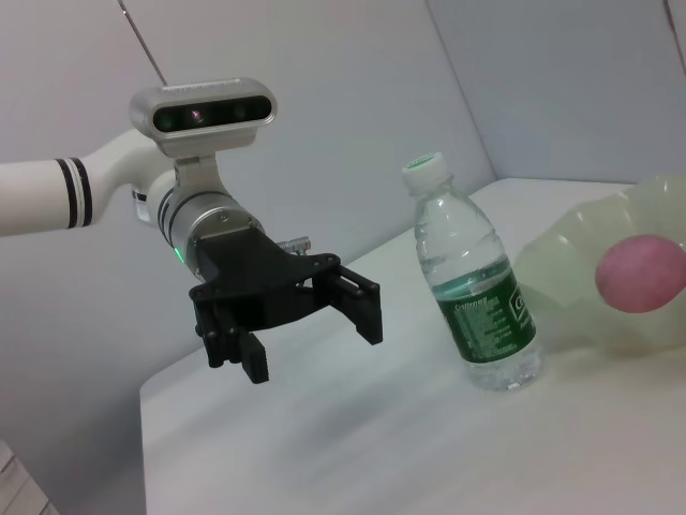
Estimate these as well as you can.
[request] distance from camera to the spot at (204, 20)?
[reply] About 0.823 meters.
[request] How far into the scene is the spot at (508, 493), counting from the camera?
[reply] Somewhere near 0.385 meters.
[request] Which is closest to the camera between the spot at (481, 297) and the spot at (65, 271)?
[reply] Looks like the spot at (481, 297).
